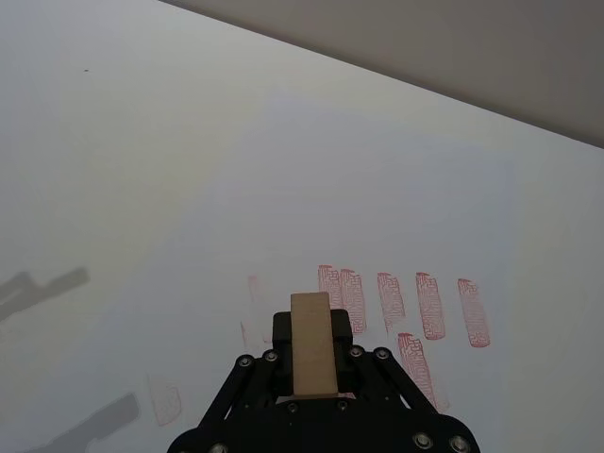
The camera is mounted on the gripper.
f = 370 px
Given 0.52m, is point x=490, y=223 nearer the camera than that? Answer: Yes.
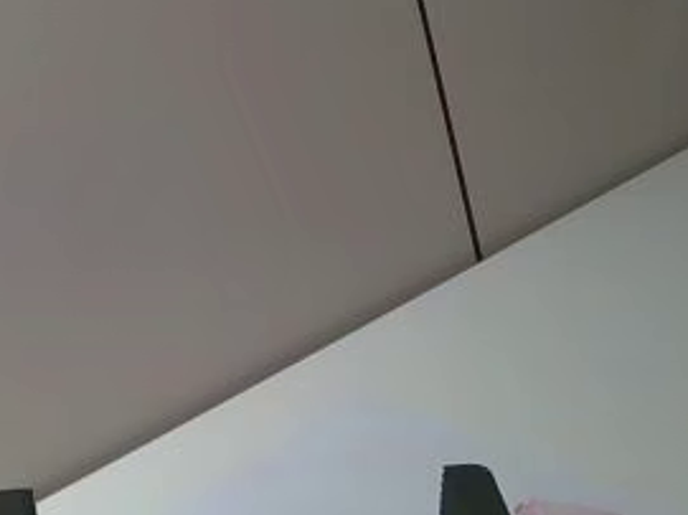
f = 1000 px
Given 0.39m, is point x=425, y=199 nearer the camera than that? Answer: No.
